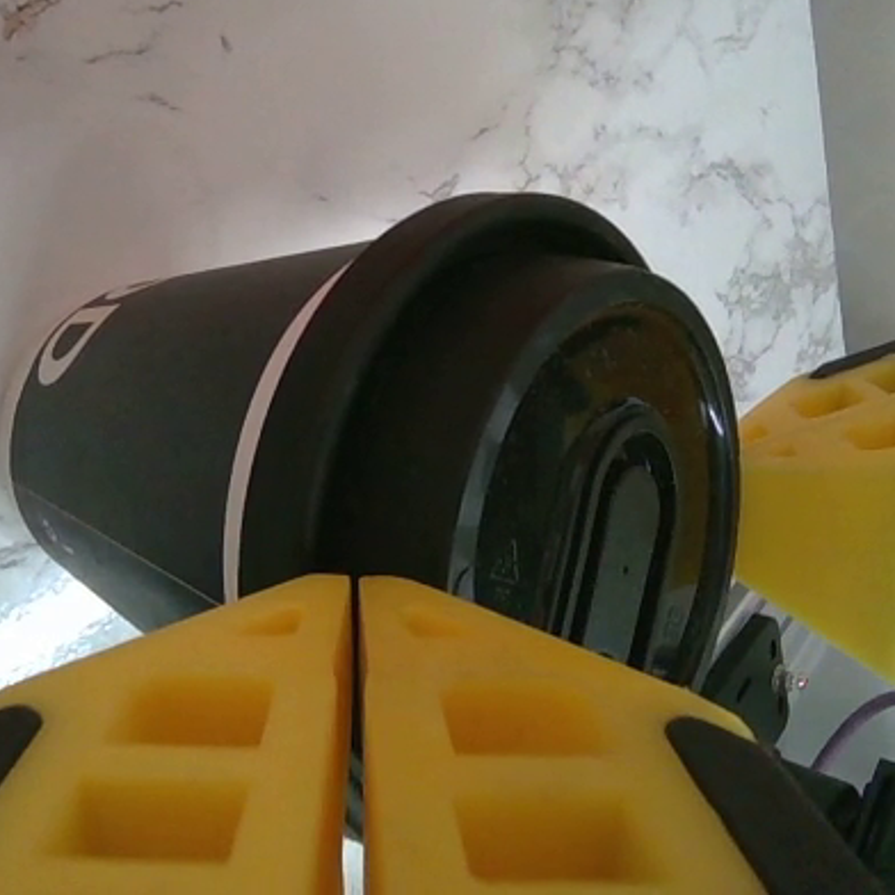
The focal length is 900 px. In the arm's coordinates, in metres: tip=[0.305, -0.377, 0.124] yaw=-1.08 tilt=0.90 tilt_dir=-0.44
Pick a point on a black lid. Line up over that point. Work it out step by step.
Black lid: pixel (581, 462)
Spot straight below the gripper: (171, 555)
Gap right in the picture ≈ 0.032 m
Gap up in the picture ≈ 0.015 m
Picture right, in the arm's axes = (cos(yaw), sin(yaw)) = (cos(-1.08), sin(-1.08)) = (0.471, -0.882)
Picture up, in the arm's axes = (-sin(yaw), cos(yaw)) = (0.882, 0.471)
Move = gap right × picture right + gap up × picture up = 0.032 × (0.471, -0.882) + 0.015 × (0.882, 0.471) = (0.028, -0.021) m
New position = tip + move = (0.305, -0.377) + (0.028, -0.021) = (0.333, -0.398) m
Length of the move = √(0.028² + (-0.021)²) = 0.035 m
Already lined up (within 0.02 m)? 0.035 ≥ 0.02, so no
